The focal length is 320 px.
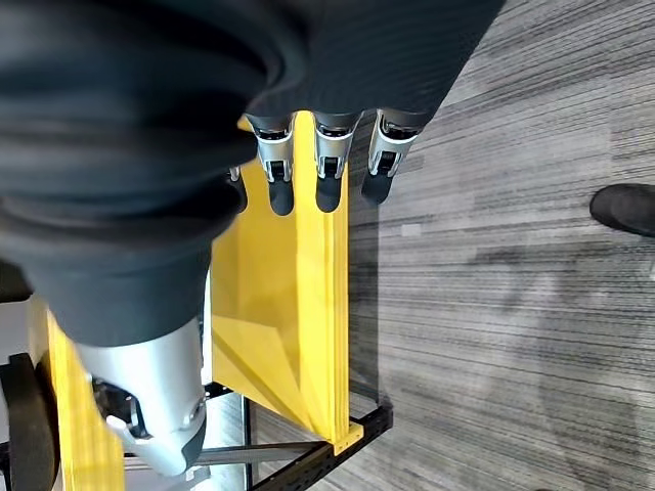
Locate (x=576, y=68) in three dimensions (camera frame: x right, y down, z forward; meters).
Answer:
(0.381, -0.277, 0.460)

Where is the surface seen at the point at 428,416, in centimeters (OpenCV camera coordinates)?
(22.5, 29.9, 62.3)

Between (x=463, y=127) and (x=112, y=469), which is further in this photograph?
(x=463, y=127)

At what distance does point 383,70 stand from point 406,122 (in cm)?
4.8

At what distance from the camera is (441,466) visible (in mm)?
610

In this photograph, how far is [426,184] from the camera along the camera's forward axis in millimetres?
609

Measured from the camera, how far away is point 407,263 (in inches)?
25.21

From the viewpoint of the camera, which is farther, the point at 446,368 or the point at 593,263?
the point at 446,368

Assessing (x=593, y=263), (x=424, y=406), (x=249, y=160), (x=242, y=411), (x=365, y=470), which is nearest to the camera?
(x=249, y=160)

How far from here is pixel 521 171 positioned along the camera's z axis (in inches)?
20.11

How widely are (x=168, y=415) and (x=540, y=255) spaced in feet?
1.90

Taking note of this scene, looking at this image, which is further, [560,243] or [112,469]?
[560,243]

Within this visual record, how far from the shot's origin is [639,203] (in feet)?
1.35

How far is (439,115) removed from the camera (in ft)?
1.93

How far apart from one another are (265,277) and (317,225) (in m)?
0.19

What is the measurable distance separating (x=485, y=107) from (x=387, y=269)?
0.33 metres

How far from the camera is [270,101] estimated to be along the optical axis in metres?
0.08

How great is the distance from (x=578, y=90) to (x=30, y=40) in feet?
2.08

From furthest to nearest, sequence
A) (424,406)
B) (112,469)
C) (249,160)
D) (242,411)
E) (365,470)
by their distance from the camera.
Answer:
(242,411), (365,470), (424,406), (112,469), (249,160)

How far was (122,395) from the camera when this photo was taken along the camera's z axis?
0.07 m

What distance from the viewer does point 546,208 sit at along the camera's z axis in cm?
49.4

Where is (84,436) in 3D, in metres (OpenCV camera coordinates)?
(-0.178, 0.138, 0.254)

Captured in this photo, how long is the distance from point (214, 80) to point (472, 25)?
0.172 feet
